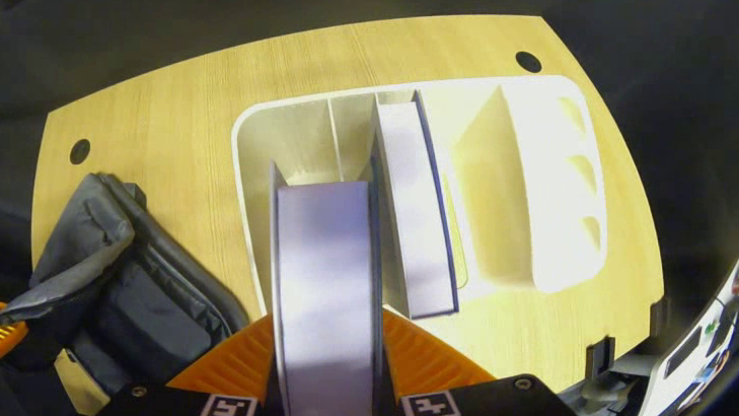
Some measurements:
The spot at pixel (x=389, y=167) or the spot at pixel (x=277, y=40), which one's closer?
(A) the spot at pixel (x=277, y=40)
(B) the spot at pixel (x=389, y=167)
(B) the spot at pixel (x=389, y=167)
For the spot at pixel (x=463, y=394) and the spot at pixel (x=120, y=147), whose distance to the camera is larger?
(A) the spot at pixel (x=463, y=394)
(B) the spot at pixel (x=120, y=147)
(B) the spot at pixel (x=120, y=147)
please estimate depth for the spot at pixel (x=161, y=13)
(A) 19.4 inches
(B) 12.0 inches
(B) 12.0 inches
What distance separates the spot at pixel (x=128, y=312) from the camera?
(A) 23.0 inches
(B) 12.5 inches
(B) 12.5 inches
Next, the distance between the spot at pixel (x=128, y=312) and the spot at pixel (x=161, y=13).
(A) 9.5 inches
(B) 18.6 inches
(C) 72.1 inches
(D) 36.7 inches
(B) 18.6 inches
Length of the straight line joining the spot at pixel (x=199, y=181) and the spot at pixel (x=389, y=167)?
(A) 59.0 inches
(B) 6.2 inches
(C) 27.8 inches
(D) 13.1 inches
(D) 13.1 inches
